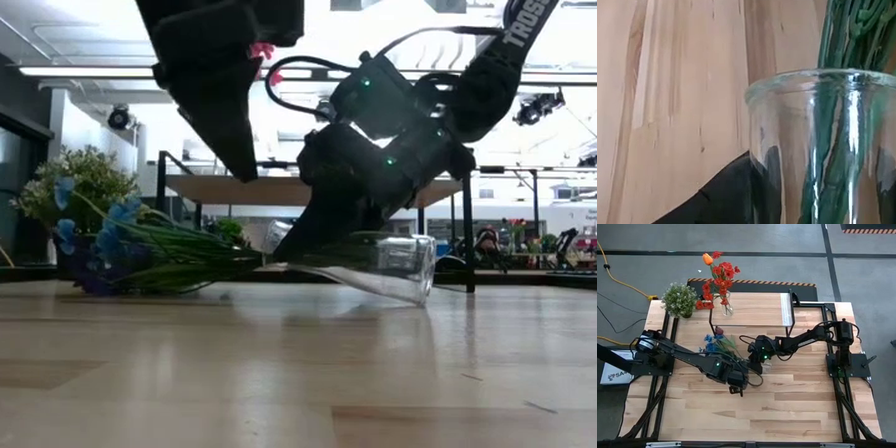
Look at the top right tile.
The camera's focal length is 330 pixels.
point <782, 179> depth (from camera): 82 mm
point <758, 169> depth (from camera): 89 mm
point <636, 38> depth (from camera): 262 mm
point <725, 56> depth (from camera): 200 mm
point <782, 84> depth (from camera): 83 mm
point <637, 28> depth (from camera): 267 mm
